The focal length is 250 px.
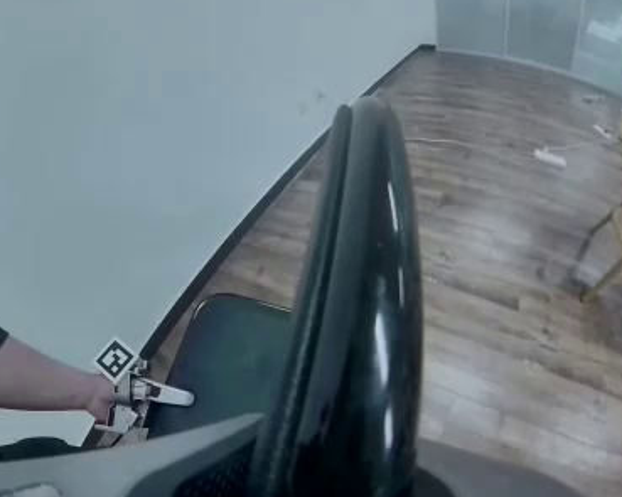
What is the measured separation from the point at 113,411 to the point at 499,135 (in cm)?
238.5

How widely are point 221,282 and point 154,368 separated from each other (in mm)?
520

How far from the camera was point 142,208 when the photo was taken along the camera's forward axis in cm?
87.9

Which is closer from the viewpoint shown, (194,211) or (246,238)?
(194,211)

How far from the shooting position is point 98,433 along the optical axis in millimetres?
736

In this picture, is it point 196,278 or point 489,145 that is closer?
point 196,278

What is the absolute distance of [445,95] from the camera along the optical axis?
210.8cm

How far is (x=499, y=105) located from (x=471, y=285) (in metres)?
1.999

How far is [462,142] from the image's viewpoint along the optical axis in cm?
157.5

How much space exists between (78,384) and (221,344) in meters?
0.268

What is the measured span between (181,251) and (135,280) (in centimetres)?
23.8

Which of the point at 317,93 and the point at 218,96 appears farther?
the point at 317,93

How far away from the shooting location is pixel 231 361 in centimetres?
42.3

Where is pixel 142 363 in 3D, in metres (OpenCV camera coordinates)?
(-0.306, 0.199, 0.376)

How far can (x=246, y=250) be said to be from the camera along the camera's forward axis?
131.8cm

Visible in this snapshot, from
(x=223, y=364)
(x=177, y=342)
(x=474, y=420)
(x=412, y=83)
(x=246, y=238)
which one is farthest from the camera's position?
(x=412, y=83)

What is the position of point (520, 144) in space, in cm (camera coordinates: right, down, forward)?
(144.8, -77.7, 148.3)

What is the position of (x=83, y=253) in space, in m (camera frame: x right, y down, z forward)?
(-0.793, -0.010, 0.712)

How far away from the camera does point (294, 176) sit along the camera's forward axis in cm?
162.0

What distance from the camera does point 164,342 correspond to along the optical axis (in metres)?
1.016

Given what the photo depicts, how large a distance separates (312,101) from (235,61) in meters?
0.658

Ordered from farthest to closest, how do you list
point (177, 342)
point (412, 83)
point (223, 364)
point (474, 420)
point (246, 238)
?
1. point (412, 83)
2. point (246, 238)
3. point (177, 342)
4. point (474, 420)
5. point (223, 364)

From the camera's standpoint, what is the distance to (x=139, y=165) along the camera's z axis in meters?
0.833
